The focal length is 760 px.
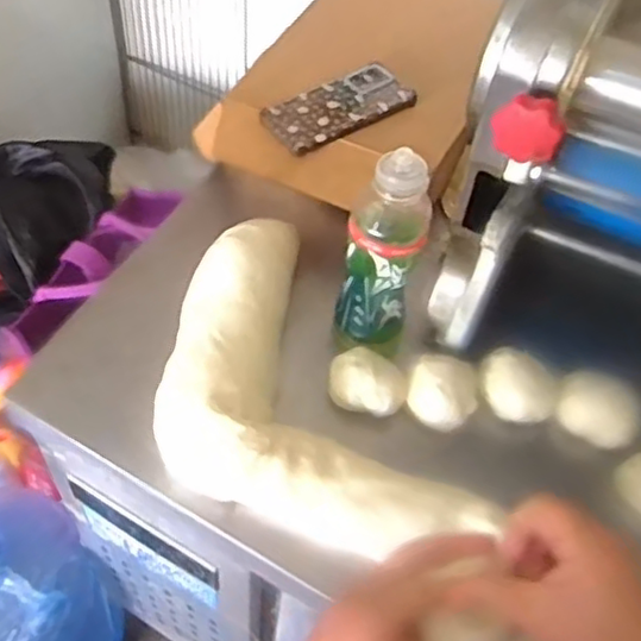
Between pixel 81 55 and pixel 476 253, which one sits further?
pixel 81 55

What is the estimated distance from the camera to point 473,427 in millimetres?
779

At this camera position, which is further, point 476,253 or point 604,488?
point 604,488

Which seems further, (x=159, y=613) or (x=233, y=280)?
(x=159, y=613)

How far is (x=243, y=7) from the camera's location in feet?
4.174

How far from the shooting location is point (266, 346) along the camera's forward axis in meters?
0.725

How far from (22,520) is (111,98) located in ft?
2.838

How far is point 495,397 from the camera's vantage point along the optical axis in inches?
29.16

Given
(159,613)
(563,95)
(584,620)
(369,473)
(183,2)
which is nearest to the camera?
(584,620)

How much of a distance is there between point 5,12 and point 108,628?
101.8cm

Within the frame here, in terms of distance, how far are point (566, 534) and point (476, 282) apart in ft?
1.043

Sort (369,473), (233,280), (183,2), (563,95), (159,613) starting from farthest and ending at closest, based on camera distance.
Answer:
(183,2) → (159,613) → (233,280) → (369,473) → (563,95)

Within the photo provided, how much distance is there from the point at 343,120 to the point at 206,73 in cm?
63.8

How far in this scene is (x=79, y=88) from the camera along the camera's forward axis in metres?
1.387

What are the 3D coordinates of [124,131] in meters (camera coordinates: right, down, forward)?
(-0.413, -0.396, 1.573)

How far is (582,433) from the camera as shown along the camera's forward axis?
2.457ft

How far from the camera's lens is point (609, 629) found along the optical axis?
414 millimetres

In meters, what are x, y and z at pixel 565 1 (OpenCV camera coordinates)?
(0.157, -0.208, 0.535)

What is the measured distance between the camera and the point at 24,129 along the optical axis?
4.203ft

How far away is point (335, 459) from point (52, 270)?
58.5cm

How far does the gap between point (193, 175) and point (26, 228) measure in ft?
1.169

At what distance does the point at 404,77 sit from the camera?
0.927m

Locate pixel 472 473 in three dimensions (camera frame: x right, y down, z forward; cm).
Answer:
(14.9, 15.4, 78.5)
